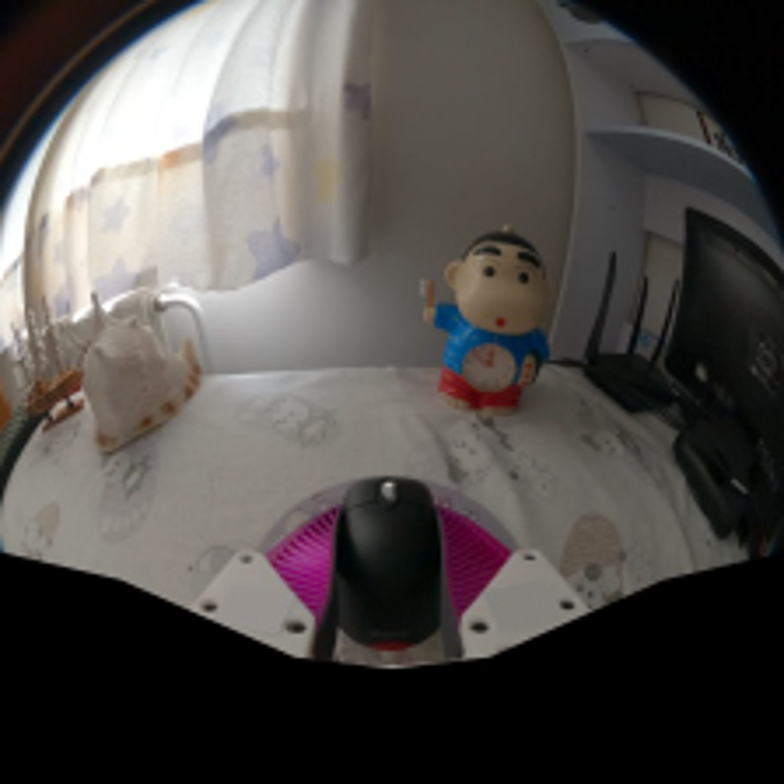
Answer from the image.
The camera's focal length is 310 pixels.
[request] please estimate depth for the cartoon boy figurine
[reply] 33.1 centimeters
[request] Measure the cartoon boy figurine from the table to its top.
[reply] 20.6 centimeters
